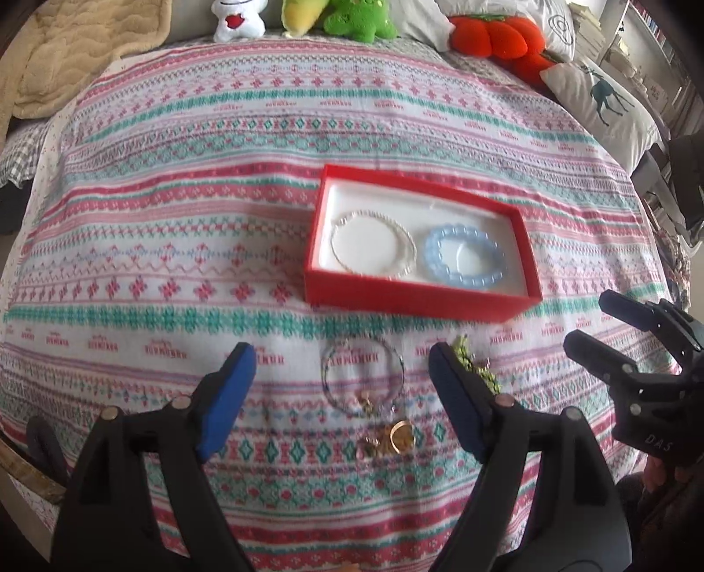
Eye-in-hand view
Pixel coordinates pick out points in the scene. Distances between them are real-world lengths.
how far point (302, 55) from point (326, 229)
0.326 m
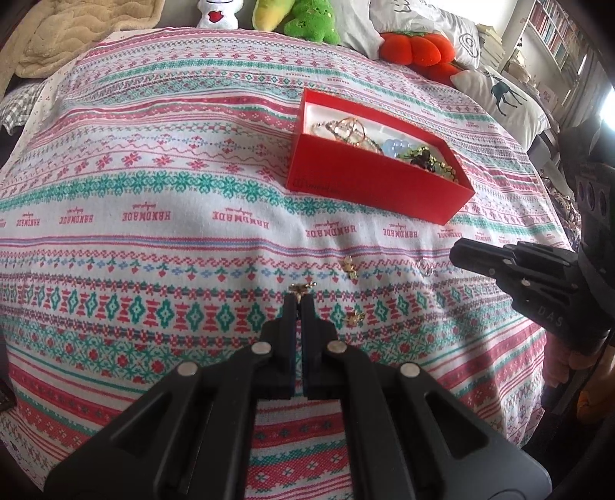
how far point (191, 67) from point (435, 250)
0.430 m
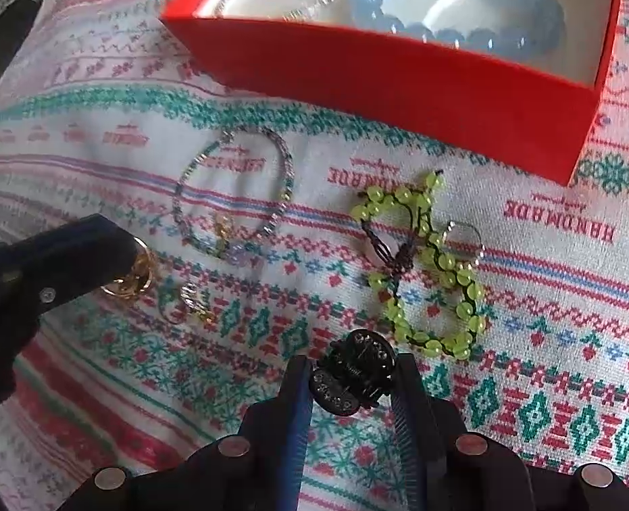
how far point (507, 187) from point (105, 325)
0.186 m
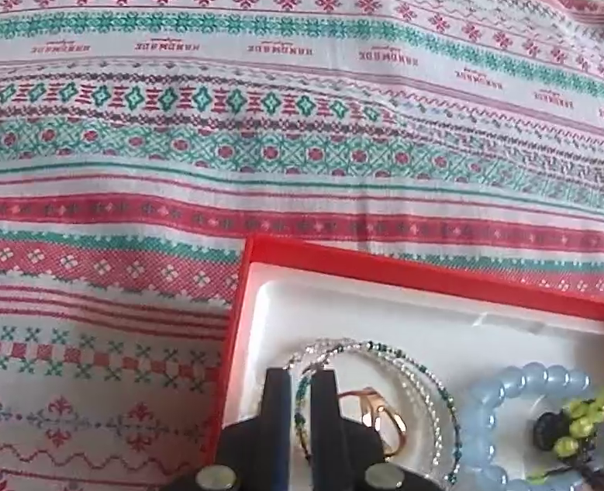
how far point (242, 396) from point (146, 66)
0.186 m
